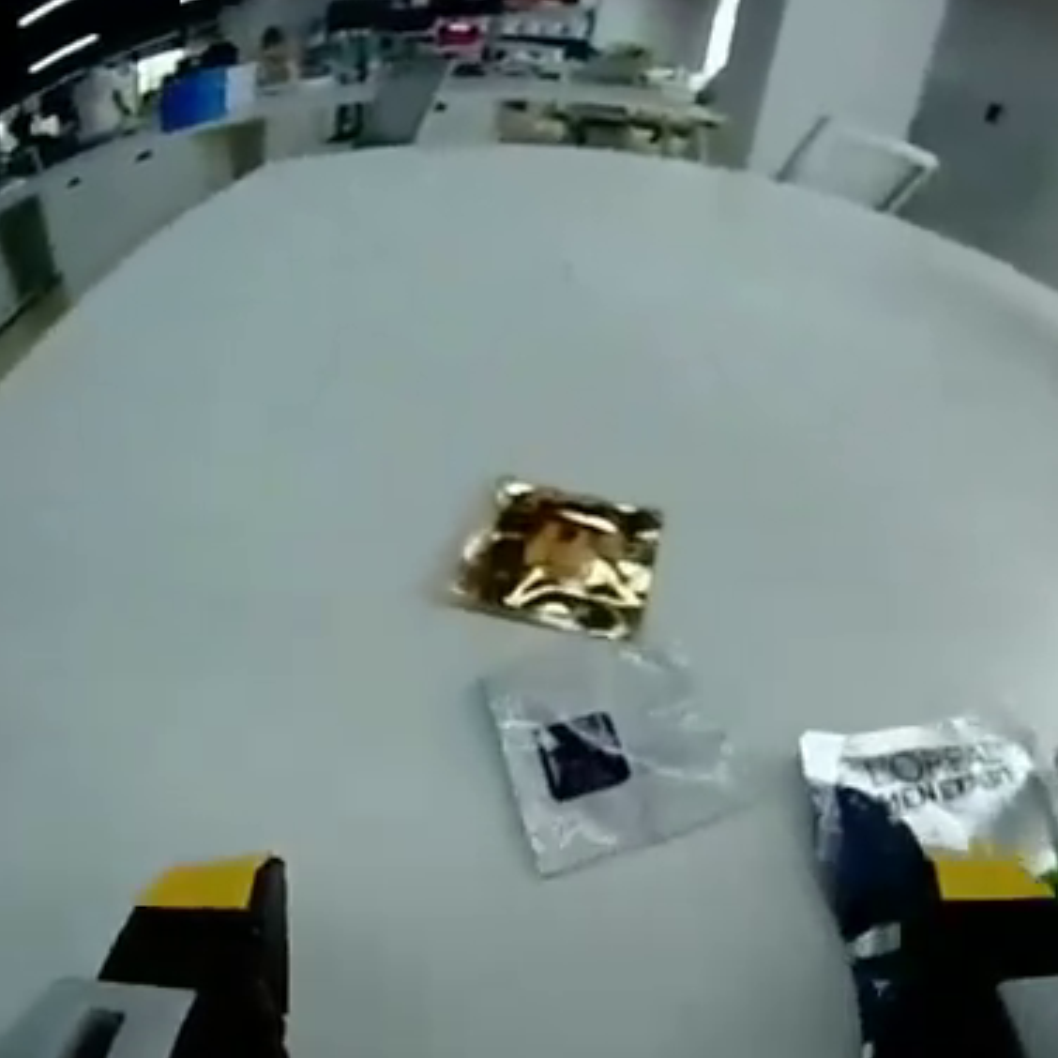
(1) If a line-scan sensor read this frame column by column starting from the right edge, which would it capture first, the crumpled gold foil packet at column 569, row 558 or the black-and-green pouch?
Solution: The black-and-green pouch.
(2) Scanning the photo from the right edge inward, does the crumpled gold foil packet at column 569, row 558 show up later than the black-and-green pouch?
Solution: Yes.
